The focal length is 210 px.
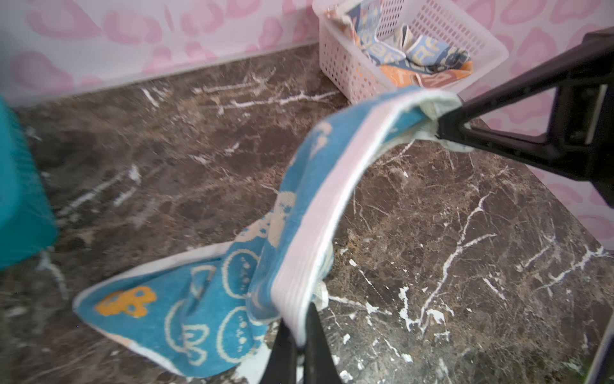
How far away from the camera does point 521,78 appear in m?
0.13

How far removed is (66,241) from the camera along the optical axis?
0.807 feet

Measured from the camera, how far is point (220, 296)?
23.2cm

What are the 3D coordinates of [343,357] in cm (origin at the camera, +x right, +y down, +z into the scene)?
(5.4, 18.4, 25.5)

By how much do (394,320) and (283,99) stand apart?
373 millimetres

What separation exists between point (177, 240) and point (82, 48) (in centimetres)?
30.4

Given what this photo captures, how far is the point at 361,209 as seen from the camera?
0.34 m

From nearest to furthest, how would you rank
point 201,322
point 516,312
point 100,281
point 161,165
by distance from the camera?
point 201,322 < point 100,281 < point 161,165 < point 516,312

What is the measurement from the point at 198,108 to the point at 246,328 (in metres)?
0.31

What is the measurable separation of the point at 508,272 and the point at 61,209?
640 mm

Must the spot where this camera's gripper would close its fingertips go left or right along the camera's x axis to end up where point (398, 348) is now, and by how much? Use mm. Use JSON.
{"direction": "right", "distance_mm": 128}

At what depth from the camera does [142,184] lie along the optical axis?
287 millimetres

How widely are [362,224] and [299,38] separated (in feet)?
1.35

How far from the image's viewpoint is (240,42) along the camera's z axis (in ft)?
1.43

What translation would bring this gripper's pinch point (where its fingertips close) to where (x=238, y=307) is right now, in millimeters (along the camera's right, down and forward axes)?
(-66, 71, 147)

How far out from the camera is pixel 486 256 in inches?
13.89

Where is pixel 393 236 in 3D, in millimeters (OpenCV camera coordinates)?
(147, 66, 332)

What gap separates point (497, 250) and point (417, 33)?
1.583ft

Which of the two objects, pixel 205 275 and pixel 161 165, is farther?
pixel 161 165

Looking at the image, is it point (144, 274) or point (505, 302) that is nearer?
point (144, 274)

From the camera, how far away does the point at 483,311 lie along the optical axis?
0.31 metres

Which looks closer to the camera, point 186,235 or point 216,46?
point 186,235

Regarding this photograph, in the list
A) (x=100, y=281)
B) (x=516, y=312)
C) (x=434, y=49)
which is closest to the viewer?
(x=100, y=281)

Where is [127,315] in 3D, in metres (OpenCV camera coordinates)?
(-0.174, 0.118, 0.219)

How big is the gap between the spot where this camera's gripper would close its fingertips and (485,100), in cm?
16.7

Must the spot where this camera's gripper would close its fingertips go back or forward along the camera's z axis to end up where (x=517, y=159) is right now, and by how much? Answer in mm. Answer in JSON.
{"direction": "forward", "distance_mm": 44}

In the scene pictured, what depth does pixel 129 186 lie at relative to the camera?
0.929ft
